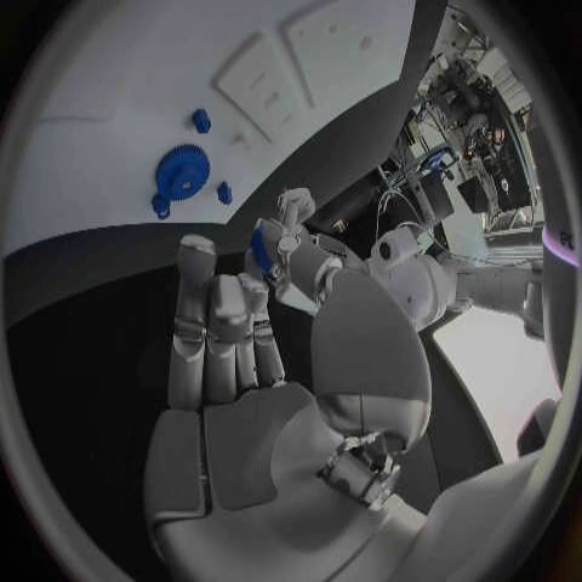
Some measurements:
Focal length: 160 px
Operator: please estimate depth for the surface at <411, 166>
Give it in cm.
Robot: About 81.1 cm
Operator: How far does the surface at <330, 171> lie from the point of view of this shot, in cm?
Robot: About 37.3 cm
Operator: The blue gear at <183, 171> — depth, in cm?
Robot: About 12.7 cm
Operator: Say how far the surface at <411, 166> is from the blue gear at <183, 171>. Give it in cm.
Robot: About 132.7 cm
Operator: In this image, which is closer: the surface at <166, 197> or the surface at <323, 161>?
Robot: The surface at <166, 197>
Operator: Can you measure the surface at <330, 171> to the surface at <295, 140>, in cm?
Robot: About 20.8 cm
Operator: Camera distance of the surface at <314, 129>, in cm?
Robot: About 20.1 cm
